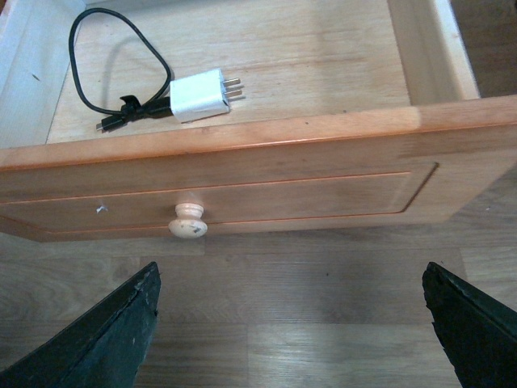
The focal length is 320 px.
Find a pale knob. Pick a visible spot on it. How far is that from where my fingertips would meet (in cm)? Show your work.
Where the fingertips would meet: at (284, 270), depth: about 10.0 cm
Pale knob: at (187, 226), depth: about 20.3 cm
Ahead = object depth - fingertip depth = 20.3 - 10.0 = 10.3 cm
Right of the fingertips: about -5.3 cm
Down from the fingertips: about -0.4 cm
Distance = sqrt(ahead^2 + right^2 + down^2) = sqrt(10.3^2 + (-5.3)^2 + (-0.4)^2) = 11.6 cm
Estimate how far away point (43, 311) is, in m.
0.568
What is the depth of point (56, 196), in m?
0.201
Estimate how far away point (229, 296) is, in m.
0.518
